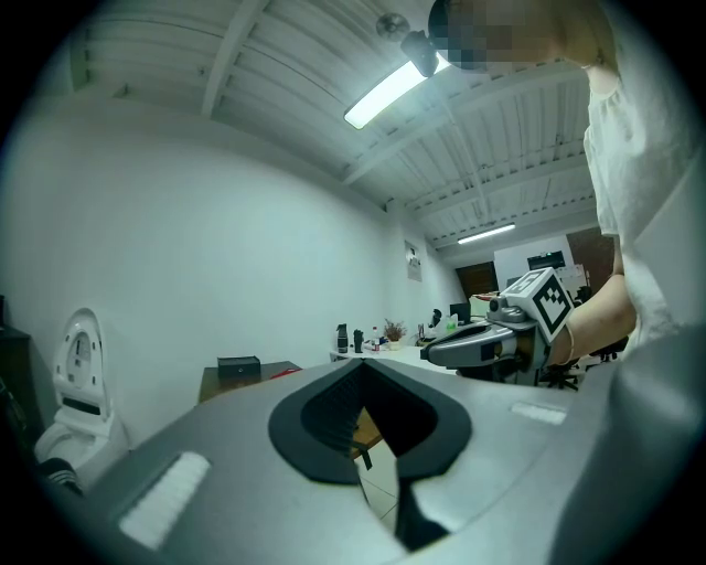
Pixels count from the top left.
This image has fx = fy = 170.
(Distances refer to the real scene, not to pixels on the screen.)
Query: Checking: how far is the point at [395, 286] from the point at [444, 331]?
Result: 0.876 m
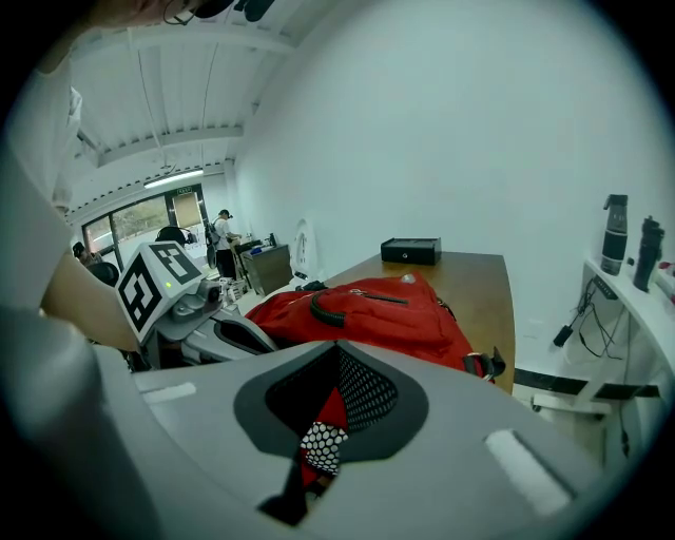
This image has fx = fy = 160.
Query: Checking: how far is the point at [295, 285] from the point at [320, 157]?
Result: 1.118 m
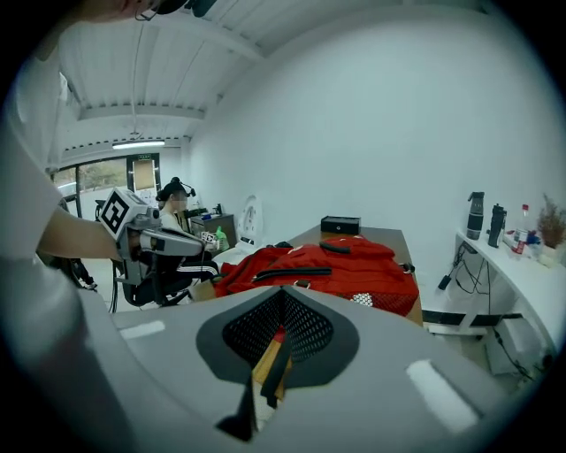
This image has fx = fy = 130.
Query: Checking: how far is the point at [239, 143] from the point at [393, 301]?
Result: 1.942 m
